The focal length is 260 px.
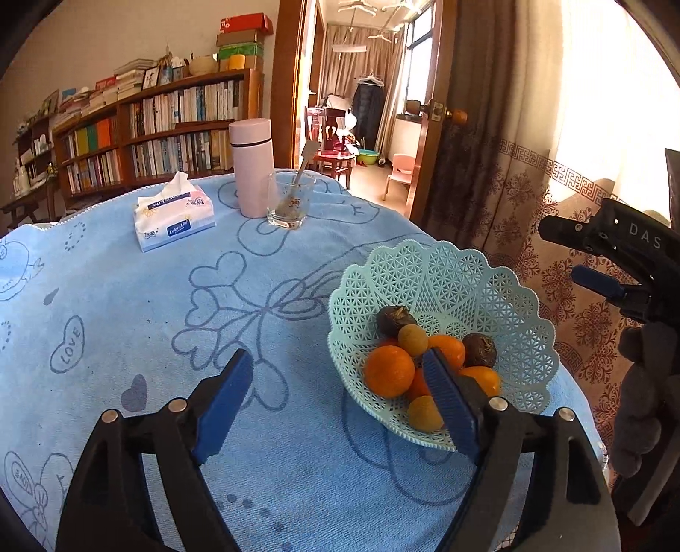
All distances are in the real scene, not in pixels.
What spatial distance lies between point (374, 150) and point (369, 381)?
472.3 centimetres

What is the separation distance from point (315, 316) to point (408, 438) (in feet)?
0.516

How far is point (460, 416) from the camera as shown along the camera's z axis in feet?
0.233

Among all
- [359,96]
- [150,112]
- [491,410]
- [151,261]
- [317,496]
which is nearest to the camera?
[491,410]

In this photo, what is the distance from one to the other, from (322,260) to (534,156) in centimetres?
78.6

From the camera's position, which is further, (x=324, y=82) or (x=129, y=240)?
(x=324, y=82)

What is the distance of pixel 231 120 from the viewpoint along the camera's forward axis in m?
1.013

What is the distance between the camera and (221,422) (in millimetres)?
71

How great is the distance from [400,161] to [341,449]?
2996 mm

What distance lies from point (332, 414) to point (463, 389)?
0.134 meters

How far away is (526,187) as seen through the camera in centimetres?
67.4

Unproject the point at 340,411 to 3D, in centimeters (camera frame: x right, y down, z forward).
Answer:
(0.0, 10.5, 18.6)

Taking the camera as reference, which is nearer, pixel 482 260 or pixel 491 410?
pixel 491 410

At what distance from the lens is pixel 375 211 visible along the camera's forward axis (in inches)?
17.29

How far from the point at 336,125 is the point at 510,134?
255.1 centimetres

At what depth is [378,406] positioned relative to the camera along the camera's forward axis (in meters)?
0.168

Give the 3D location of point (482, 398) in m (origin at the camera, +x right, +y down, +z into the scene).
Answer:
(0.048, 0.041, 0.073)

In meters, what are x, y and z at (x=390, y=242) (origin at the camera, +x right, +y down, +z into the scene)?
(0.072, -0.049, 0.372)

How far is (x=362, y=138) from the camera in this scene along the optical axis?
163.46 inches

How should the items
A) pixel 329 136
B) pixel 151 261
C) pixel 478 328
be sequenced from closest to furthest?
pixel 478 328, pixel 151 261, pixel 329 136

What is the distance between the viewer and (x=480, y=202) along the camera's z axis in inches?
36.11

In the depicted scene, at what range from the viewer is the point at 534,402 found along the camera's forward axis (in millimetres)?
147

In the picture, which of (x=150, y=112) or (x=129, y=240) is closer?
(x=129, y=240)
